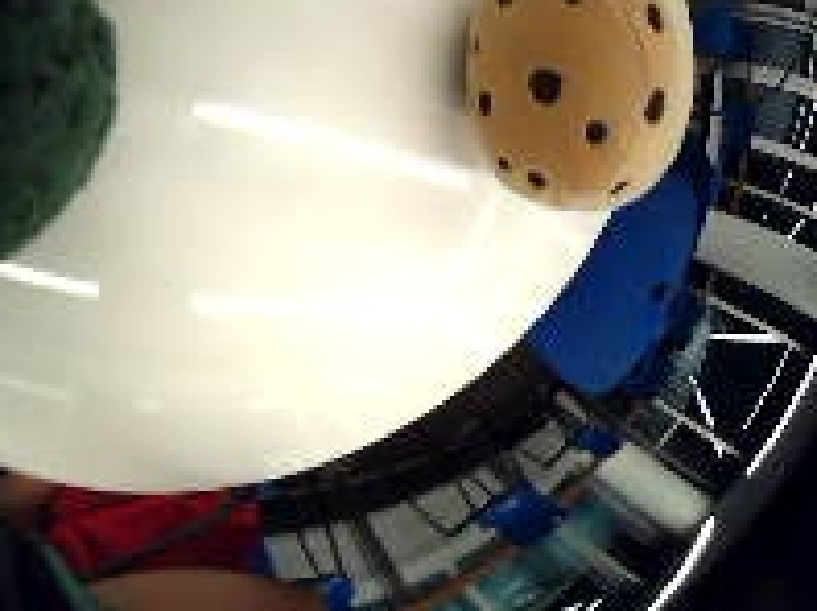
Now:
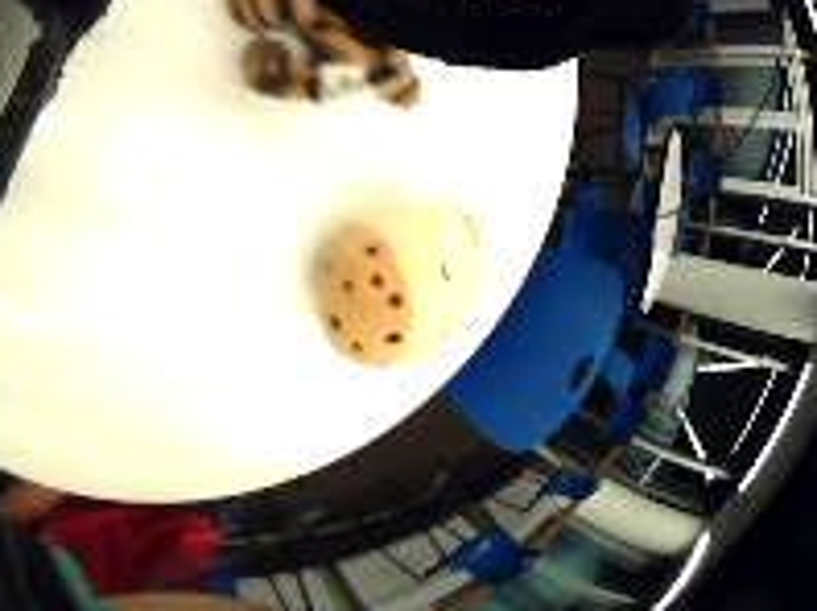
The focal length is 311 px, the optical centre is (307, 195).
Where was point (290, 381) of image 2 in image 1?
[417, 270]
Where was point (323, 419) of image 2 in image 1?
[445, 340]
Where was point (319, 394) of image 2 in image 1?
[450, 296]
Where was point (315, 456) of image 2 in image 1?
[420, 401]
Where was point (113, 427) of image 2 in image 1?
[97, 371]
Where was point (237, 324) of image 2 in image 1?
[347, 130]
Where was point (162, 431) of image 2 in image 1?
[190, 376]
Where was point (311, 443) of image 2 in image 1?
[421, 382]
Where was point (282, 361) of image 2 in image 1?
[413, 225]
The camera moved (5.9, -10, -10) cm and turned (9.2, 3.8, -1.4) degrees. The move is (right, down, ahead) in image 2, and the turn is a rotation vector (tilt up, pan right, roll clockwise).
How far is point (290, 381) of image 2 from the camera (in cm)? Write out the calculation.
Same point in image 1: (417, 270)
Lens distortion: too large to triangulate
Depth by eye ≈ 24.5 cm
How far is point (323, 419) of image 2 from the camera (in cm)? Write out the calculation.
Same point in image 1: (445, 340)
Lens distortion: too large to triangulate
Depth by eye ≈ 26.9 cm
